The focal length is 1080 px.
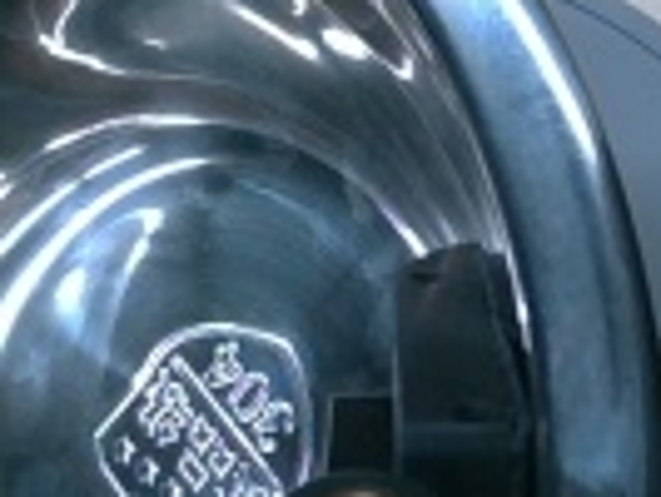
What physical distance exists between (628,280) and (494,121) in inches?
0.62

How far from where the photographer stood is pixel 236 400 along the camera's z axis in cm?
15.3

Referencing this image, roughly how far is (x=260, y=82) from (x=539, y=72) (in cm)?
7.6

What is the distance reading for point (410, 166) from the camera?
0.420 feet

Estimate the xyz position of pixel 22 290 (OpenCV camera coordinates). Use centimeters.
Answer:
(-4.8, 0.7, 17.4)

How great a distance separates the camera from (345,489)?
74 mm

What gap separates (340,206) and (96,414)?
0.169 ft

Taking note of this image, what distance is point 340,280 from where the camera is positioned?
0.483 ft

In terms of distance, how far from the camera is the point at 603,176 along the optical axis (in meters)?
0.078

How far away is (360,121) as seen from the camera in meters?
0.137

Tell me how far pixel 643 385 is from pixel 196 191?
0.101 m

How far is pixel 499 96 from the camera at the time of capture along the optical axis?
0.081 meters

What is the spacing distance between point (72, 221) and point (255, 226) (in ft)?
0.107

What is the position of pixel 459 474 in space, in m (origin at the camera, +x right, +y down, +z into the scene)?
(0.009, 0.016, 0.076)

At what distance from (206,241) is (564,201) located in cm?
9.2

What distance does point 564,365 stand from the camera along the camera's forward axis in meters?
0.076

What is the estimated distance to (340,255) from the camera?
14.8 centimetres

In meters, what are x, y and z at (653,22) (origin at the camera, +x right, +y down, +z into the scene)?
(0.044, -0.031, 0.145)
